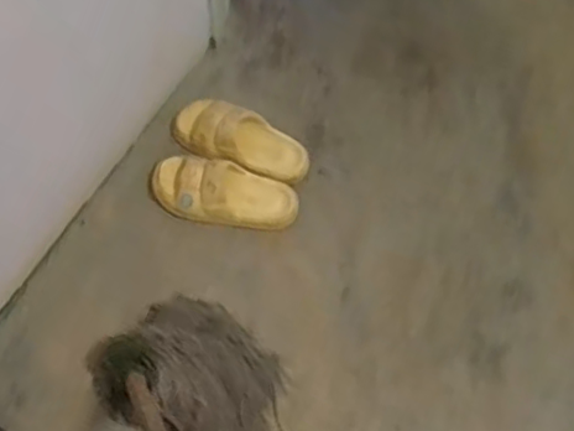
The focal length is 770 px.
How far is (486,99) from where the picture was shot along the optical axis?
152.7 centimetres

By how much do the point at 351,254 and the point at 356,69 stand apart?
391 millimetres

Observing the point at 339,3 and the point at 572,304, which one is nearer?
the point at 572,304

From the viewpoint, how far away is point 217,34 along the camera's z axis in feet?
5.009

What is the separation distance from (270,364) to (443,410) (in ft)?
0.977

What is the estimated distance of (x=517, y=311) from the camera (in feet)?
4.457

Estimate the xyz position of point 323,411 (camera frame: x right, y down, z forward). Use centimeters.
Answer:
(6.1, 32.8, 128.8)

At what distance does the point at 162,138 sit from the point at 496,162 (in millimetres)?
634

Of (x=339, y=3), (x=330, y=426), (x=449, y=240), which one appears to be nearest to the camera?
(x=330, y=426)

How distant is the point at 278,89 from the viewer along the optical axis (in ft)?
5.011

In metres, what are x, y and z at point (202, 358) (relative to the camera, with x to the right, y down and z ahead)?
(-0.139, 0.234, 1.252)

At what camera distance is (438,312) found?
135.4 centimetres

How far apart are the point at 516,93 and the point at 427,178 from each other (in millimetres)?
257

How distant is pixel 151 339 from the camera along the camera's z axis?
1215mm

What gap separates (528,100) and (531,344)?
0.487 m

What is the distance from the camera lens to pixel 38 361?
1306 millimetres

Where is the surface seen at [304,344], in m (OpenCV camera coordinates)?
(0.031, 0.223, 1.327)

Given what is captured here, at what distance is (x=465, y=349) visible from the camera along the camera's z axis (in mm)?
1327

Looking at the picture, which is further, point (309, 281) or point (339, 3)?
point (339, 3)

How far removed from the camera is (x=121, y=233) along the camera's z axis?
1.382m

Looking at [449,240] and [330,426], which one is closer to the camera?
[330,426]

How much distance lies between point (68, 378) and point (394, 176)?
699 millimetres

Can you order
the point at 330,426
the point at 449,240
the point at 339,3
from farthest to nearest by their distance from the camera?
1. the point at 339,3
2. the point at 449,240
3. the point at 330,426
